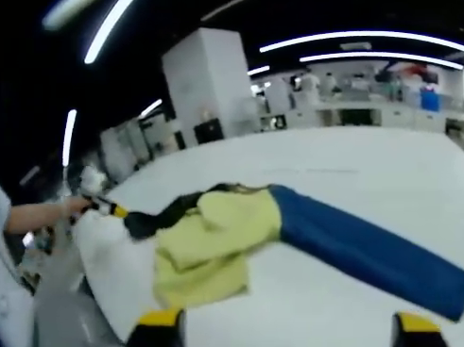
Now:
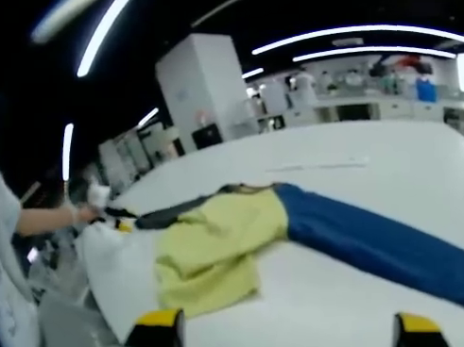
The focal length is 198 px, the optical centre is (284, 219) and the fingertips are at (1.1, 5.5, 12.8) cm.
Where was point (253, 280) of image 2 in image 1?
[246, 278]
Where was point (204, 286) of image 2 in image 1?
[198, 280]
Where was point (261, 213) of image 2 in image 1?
[256, 213]
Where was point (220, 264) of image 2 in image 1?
[215, 260]
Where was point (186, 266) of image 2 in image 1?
[182, 259]
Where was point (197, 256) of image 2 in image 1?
[193, 251]
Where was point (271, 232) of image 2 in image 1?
[265, 232]
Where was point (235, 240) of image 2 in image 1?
[230, 238]
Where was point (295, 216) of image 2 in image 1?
[288, 218]
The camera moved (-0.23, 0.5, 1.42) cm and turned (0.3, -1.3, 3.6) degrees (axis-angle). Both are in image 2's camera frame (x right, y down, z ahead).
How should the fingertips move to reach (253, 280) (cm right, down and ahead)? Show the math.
In image 1: (246, 278)
Lens distortion: small
Without the rotation = (246, 278) rotated by (-0.3, 1.3, -3.6) degrees = (254, 281)
Shift in x = 254 - 253 = 1 px, too small to triangulate
Estimated depth ~ 25.2 cm
Right of the camera ~ -4.1 cm
Down from the camera ~ 8.1 cm
Offset = (right, down, depth) - fingertips = (-4.1, 8.1, 25.2) - (1.1, 5.5, 12.8) = (-5.2, 2.6, 12.4) cm
Between the fingers? no
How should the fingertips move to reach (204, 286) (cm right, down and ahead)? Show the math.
In image 1: (198, 280)
Lens distortion: too large to triangulate
Estimated depth ~ 26.3 cm
Right of the camera ~ -11.7 cm
Down from the camera ~ 9.8 cm
Offset = (right, down, depth) - fingertips = (-11.7, 9.8, 26.3) - (1.1, 5.5, 12.8) = (-12.8, 4.3, 13.5) cm
Between the fingers? no
